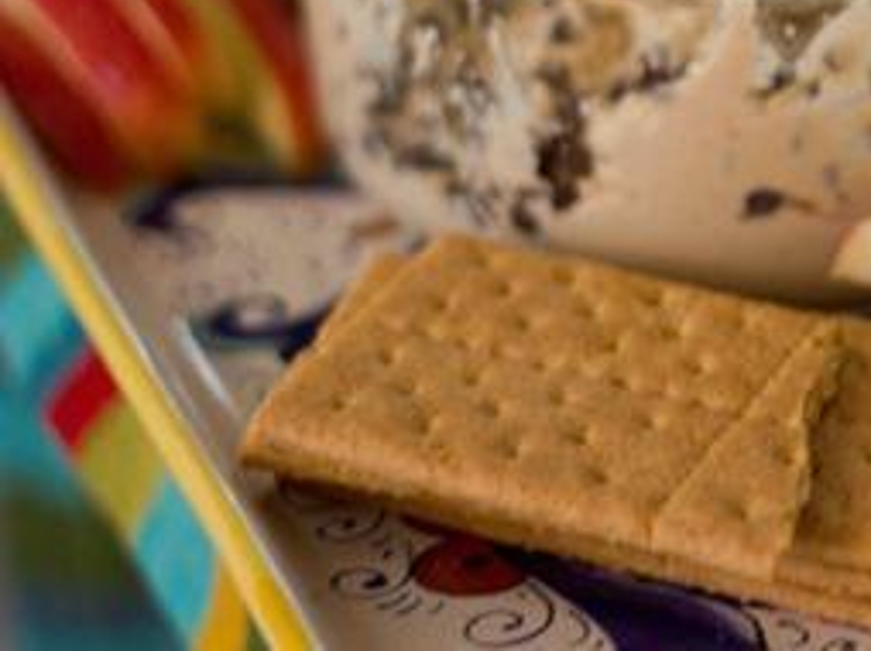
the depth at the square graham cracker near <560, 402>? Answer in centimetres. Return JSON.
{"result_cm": 55.1}
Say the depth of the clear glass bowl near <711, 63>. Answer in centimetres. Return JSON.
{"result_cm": 58.9}
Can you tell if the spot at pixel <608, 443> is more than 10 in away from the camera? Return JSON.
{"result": true}
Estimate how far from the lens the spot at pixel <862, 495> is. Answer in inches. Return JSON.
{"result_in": 21.0}
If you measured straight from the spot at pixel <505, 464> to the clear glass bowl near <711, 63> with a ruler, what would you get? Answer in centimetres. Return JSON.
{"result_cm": 8.0}
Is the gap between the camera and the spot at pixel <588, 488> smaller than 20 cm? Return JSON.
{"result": false}
